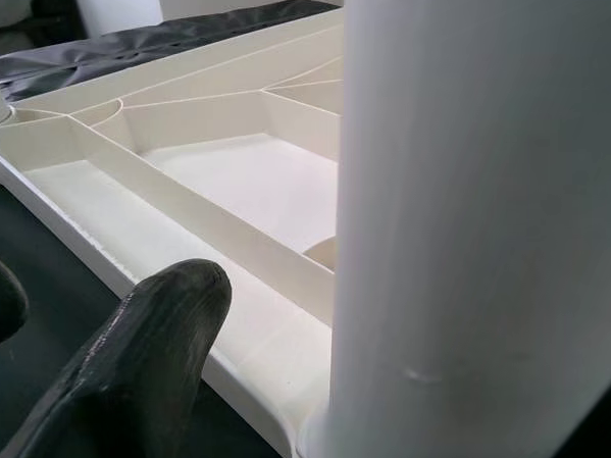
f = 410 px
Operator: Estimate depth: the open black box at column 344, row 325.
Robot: I don't see an open black box.
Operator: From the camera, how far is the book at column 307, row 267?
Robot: This image doesn't seem to have a book in it.
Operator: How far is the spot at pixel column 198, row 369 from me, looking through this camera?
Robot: roughly 7.5 cm
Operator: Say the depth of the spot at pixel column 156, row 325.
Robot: roughly 6.6 cm
